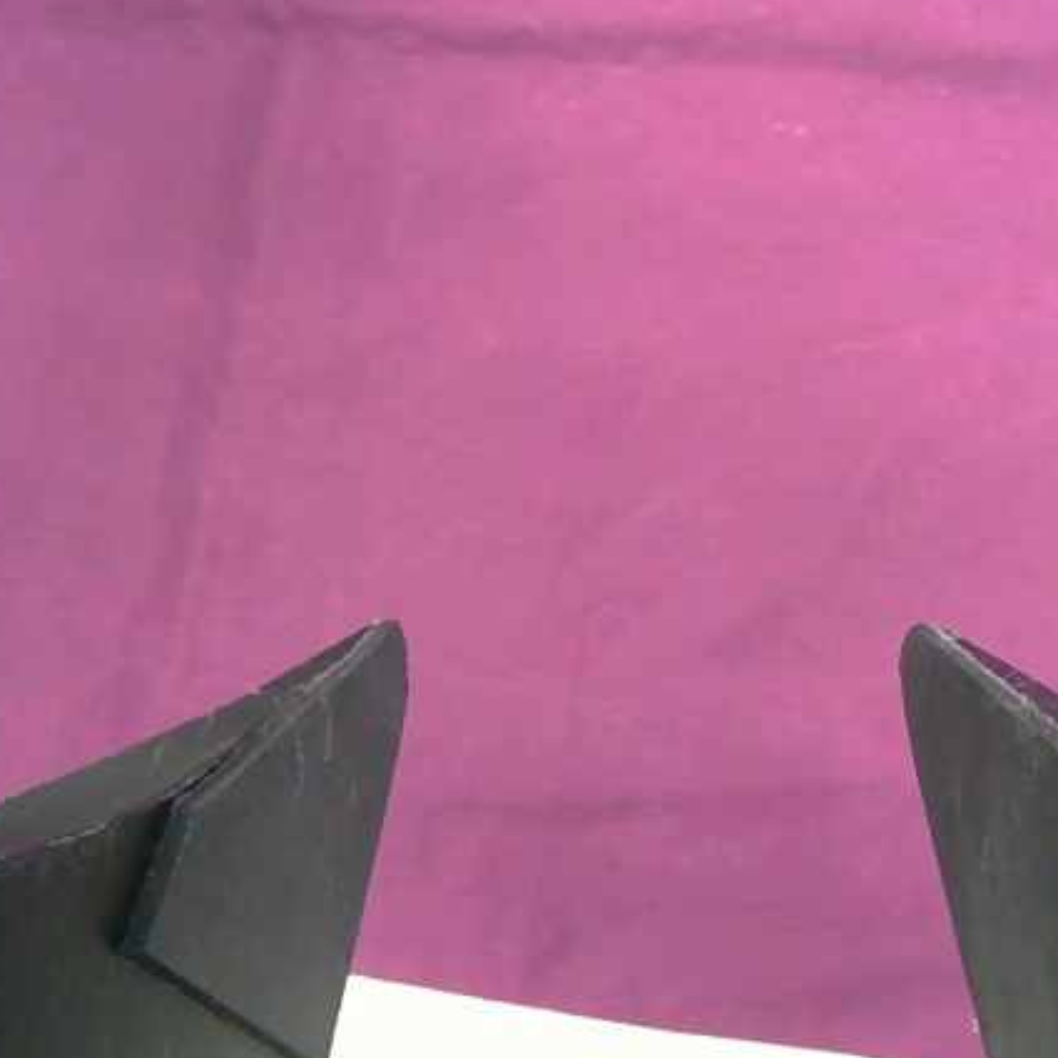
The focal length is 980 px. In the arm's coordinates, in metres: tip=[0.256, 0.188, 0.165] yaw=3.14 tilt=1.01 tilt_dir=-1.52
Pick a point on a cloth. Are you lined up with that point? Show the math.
Cloth: pixel (660, 312)
Where the gripper would land if it went straight down: (699, 658)
Error right in the image ≈ -0.010 m
Error up in the image ≈ 0.106 m
Image right, in the arm's axes = (cos(yaw), sin(yaw)) = (cos(3.14), sin(3.14)) = (-1.000, 0.002)
Image up, in the arm's axes = (-sin(yaw), cos(yaw)) = (-0.002, -1.000)
Move = error right × image right + error up × image up = -0.010 × (-1.000, 0.002) + 0.106 × (-0.002, -1.000) = (0.010, -0.106) m
New position = tip + move = (0.256, 0.188) + (0.010, -0.106) = (0.266, 0.082) m
Length of the move = √(0.010² + (-0.106)²) = 0.106 m
Lined up (within 0.02 m)? 0.106 ≥ 0.02, so no
